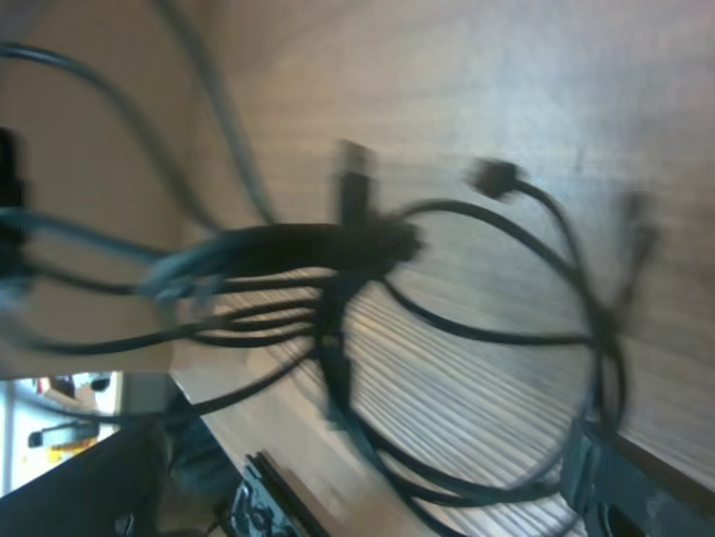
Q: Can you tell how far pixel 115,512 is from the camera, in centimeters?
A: In this image, the depth of pixel 115,512 is roughly 8 centimeters.
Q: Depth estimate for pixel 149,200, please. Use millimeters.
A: From the lens, pixel 149,200 is about 819 millimeters away.
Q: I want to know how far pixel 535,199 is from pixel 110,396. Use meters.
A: The Euclidean distance from pixel 535,199 to pixel 110,396 measures 1.90 meters.
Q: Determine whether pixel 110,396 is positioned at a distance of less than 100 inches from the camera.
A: yes
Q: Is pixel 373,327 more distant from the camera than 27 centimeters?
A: yes
